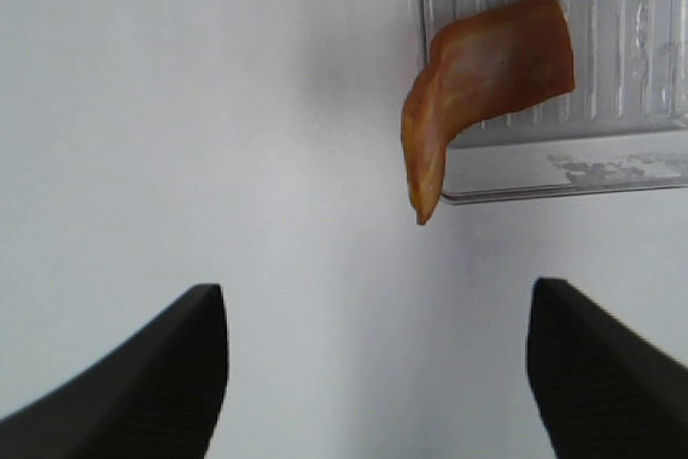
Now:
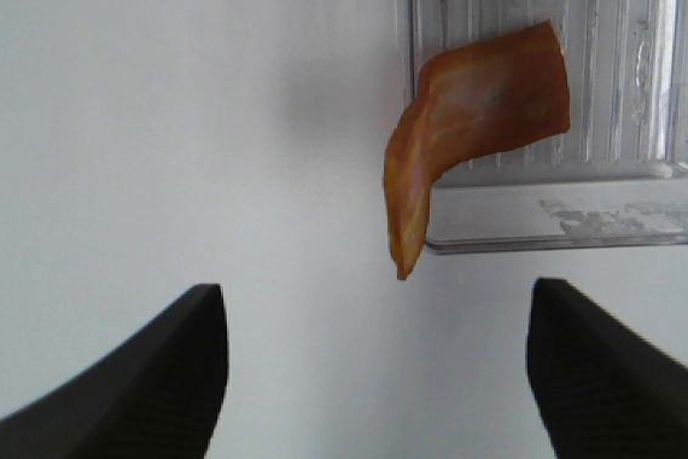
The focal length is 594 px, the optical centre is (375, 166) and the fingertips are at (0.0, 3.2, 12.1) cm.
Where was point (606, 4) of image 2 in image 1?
out of view
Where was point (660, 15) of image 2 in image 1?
out of view
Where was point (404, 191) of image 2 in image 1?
[420, 145]
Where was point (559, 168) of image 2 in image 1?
[566, 125]
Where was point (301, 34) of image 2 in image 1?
[320, 11]
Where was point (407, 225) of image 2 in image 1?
[424, 175]
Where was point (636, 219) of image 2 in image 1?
[637, 167]
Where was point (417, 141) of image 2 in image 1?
[430, 103]
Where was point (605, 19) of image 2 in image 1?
out of view
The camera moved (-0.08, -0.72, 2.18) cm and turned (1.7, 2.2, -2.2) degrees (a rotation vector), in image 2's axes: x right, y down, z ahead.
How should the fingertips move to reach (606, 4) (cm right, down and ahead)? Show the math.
Same point in image 1: out of view, so can't triangulate
Estimated depth ≈ 22.2 cm
Right of the camera = (x - centre x) × depth / focal length = (606 - 375) × 22.2 / 594 = 8.6 cm
Down from the camera = (y - centre y) × depth / focal length = (4 - 166) × 22.2 / 594 = -6.1 cm
Offset = (right, down, depth) - fingertips = (8.6, -6.1, 22.2) - (0.0, 3.2, 12.1) = (8.6, -9.3, 10.1) cm
Would the fingertips close on that exact spot? no
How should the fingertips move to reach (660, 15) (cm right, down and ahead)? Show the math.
Same point in image 1: out of view, so can't triangulate
Estimated depth ≈ 22.3 cm
Right of the camera = (x - centre x) × depth / focal length = (660 - 375) × 22.3 / 594 = 10.7 cm
Down from the camera = (y - centre y) × depth / focal length = (15 - 166) × 22.3 / 594 = -5.7 cm
Offset = (right, down, depth) - fingertips = (10.7, -5.7, 22.3) - (0.0, 3.2, 12.1) = (10.7, -8.9, 10.2) cm
Would the fingertips close on that exact spot? no
